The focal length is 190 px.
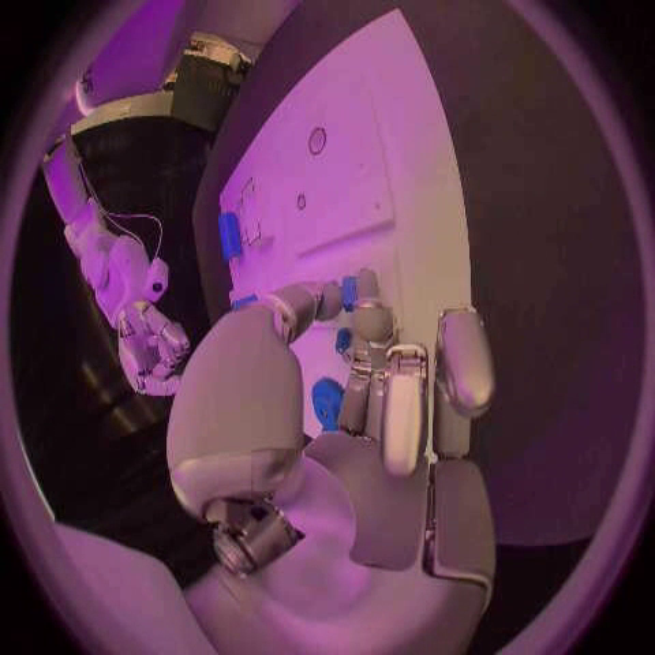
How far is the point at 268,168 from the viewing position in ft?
0.633

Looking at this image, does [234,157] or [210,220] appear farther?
[210,220]

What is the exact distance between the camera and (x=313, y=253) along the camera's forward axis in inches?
7.19

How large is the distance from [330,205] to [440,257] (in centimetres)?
9.7

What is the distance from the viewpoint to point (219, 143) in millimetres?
279

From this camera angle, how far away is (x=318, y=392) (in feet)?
0.709

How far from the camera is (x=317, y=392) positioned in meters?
0.217

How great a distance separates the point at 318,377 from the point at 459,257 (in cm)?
18.4

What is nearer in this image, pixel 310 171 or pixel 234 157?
pixel 310 171

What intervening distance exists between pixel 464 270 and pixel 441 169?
0.191ft

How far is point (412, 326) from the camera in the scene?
14.0cm

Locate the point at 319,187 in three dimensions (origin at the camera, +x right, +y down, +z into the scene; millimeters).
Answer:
(-9, -103, 152)

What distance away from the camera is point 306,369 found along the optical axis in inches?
9.34

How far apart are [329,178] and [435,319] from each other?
0.429 ft

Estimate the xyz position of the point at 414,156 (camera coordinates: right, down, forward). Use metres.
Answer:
(0.061, -0.098, 0.102)

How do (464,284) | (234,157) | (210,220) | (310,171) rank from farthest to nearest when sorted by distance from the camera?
(210,220), (234,157), (310,171), (464,284)

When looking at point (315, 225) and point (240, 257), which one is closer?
point (315, 225)

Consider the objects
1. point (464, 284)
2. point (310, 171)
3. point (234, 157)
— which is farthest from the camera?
point (234, 157)

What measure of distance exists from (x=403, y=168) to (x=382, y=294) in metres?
0.080

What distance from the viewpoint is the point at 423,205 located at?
0.110 m

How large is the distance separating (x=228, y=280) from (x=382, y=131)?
36.6 cm

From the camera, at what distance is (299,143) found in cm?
15.4

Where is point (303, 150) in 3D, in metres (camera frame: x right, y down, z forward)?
(-0.026, -0.142, 0.152)
